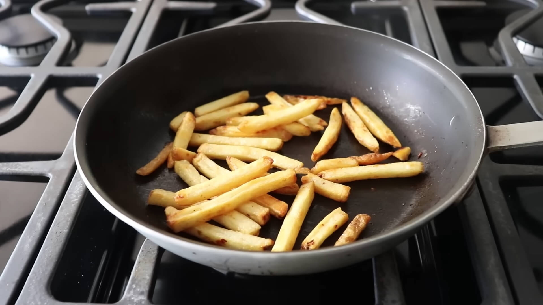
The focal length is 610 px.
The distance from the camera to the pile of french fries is seventeen inches.
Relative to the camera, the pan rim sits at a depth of fourteen inches.
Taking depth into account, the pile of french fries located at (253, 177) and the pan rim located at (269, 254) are four inches apart.
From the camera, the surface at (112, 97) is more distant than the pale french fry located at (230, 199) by three inches.
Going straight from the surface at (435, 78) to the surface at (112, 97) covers ten inches.
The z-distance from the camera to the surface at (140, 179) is nineteen inches.
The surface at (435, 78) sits twenty inches from the camera.
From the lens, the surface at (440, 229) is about seventeen inches away.
